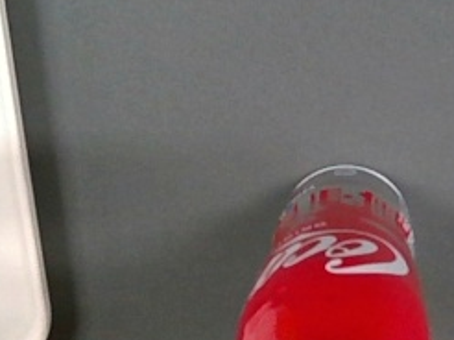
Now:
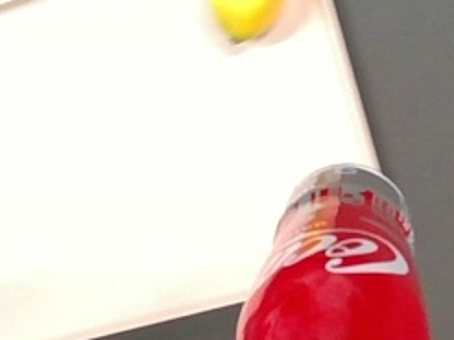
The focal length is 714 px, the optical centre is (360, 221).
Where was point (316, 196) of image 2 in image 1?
moved
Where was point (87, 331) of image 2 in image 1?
out of view
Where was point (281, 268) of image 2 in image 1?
moved
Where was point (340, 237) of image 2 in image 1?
moved
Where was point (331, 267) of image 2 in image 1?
moved
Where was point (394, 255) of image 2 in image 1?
moved
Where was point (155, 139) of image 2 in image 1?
out of view
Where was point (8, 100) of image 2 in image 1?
out of view
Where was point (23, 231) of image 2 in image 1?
out of view
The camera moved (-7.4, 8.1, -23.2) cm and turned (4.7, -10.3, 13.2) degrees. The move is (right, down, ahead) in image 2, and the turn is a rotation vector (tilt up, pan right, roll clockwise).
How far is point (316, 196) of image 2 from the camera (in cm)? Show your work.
Same point in image 1: it moved, so can't triangulate
Estimated depth: about 23.7 cm
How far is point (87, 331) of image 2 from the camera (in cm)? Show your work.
Same point in image 1: out of view, so can't triangulate
Estimated depth: about 56.7 cm
